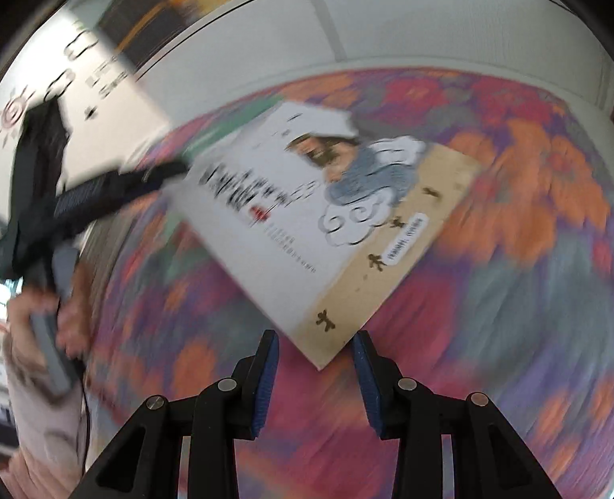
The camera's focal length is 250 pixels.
[request] Is the tan strip @ column 354, row 289 nearer to the camera than the surface at column 378, row 139, or the other way round?
[reply] The tan strip @ column 354, row 289.
[request] how far apart the surface at column 522, row 314 and the tan strip @ column 354, row 289
Roughly is fine.
[reply] ~104 mm.
[request] Verify: the surface at column 360, row 152 has smaller depth from the camera than the surface at column 254, row 457. (yes/no)
[reply] No.
[request] How much distance separates the camera from the surface at column 409, row 450? Roughly is fine.
[reply] ~42 mm.
[request] Compare the depth of the surface at column 522, row 314 and the surface at column 193, row 319. Which is farther?
[reply] The surface at column 193, row 319.
[request] Range to the surface at column 451, row 84? Roughly is fine.
[reply] ~206 mm.
